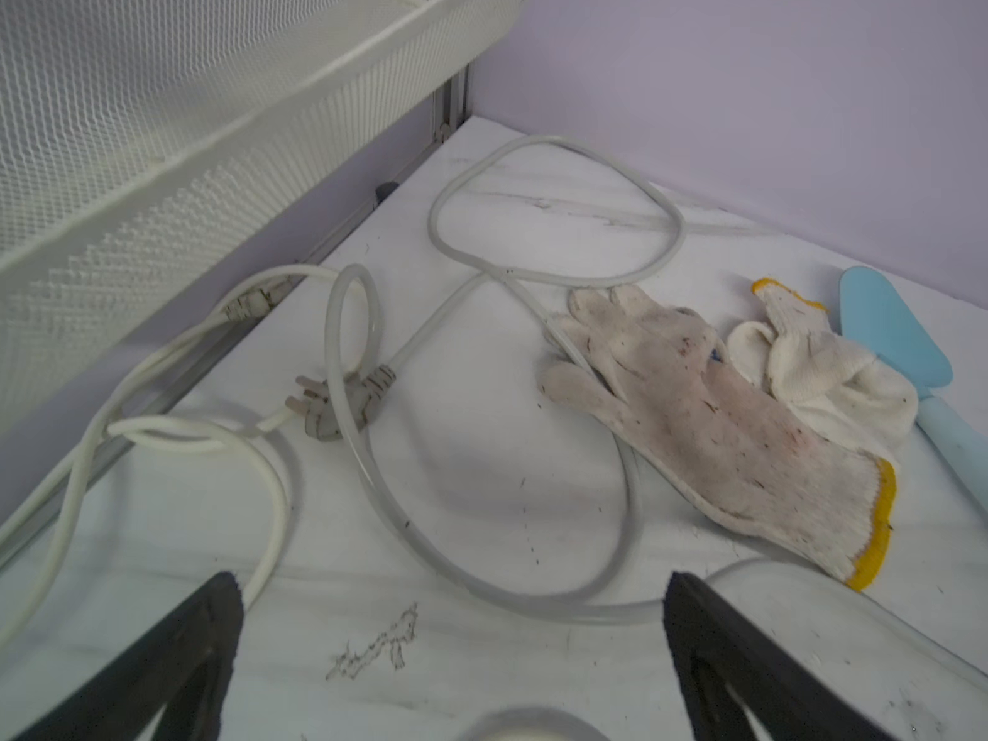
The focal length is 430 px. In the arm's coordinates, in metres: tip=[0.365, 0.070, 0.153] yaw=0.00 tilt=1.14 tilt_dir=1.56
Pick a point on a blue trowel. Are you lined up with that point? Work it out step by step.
Blue trowel: pixel (941, 406)
Going straight down, the gripper lands at: (449, 666)
Offset right in the picture ≈ 0.307 m
Offset up in the picture ≈ 0.123 m
Picture right, in the arm's axes = (cos(yaw), sin(yaw)) = (cos(0.00), sin(0.00)) = (1.000, 0.000)
Picture up, in the arm's axes = (-sin(yaw), cos(yaw)) = (0.000, 1.000)
Move = offset right × picture right + offset up × picture up = 0.307 × (1.000, 0.000) + 0.123 × (0.000, 1.000) = (0.307, 0.123) m
Target = tip + move = (0.365, 0.070) + (0.307, 0.123) = (0.672, 0.193) m
Length of the move = √(0.307² + 0.123²) = 0.331 m
Lined up (within 0.02 m)? 0.331 ≥ 0.02, so no
